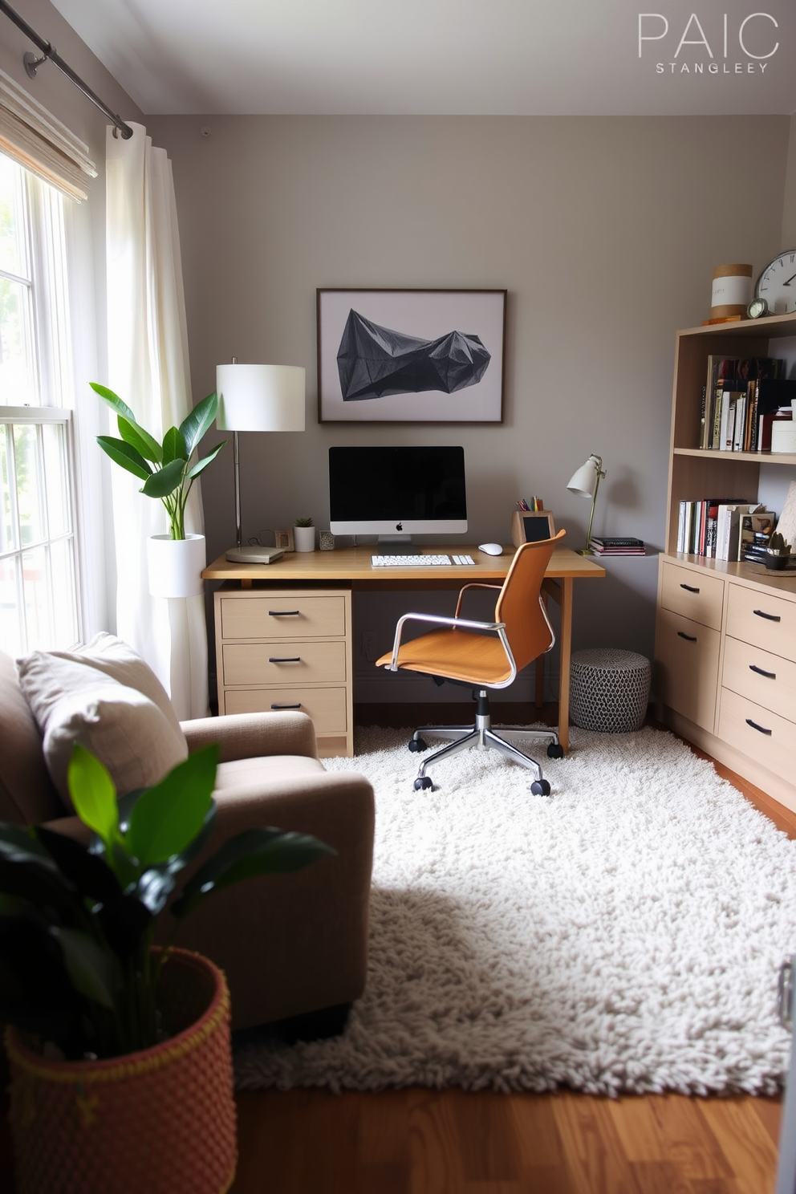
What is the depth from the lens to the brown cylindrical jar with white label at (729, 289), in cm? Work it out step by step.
Edges: (731, 264), (731, 319)
Real span across the view: about 21.5 cm
Apparent span = 319 - 264 = 55 px
Focal length: about 880 px
Depth = focal length * real span / apparent span = 880 * 21.5 / 55 = 344.0 cm
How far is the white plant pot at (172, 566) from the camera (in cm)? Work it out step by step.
Edges: (166, 534), (166, 598)
Real span across the view: about 22.7 cm
Apparent span = 598 - 534 = 64 px
Depth = focal length * real span / apparent span = 880 * 22.7 / 64 = 312.1 cm
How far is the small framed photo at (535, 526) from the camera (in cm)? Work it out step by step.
Edges: (511, 529), (554, 529)
Real span across the view: about 18.6 cm
Apparent span = 554 - 511 = 43 px
Depth = focal length * real span / apparent span = 880 * 18.6 / 43 = 380.7 cm
